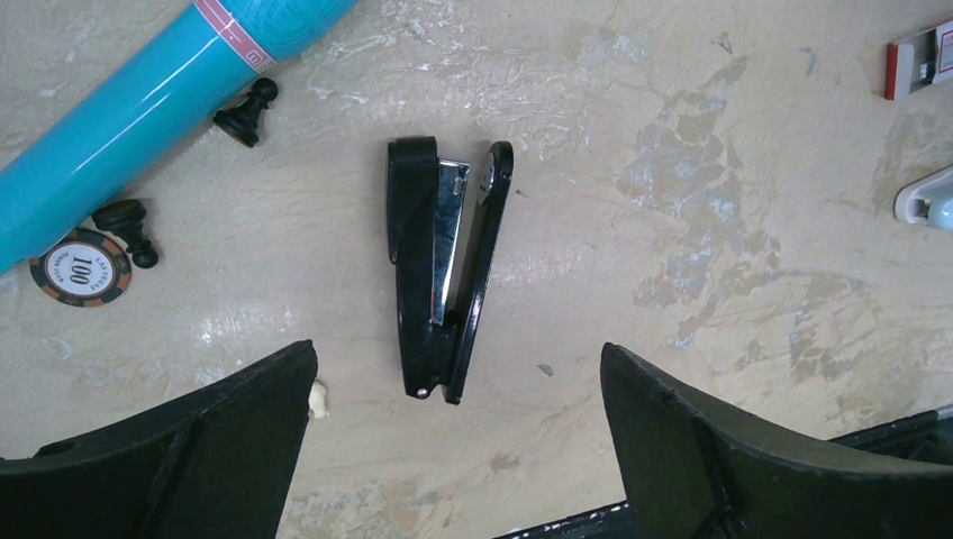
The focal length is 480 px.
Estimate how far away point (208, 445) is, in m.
0.088
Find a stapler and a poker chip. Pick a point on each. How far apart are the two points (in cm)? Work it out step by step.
Stapler: at (438, 313), depth ~ 27.3 cm
Poker chip: at (81, 272), depth ~ 23.3 cm
Gap across the image ~ 17.3 cm
Depth gap = 27.3 - 23.3 = 4.0 cm
Distance = sqrt(gap across the image**2 + depth gap**2) = sqrt(17.3**2 + 4.0**2) = 17.8 cm
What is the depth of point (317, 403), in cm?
28.9
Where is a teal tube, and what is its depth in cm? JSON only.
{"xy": [203, 58], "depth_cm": 19.4}
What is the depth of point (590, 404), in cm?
35.7
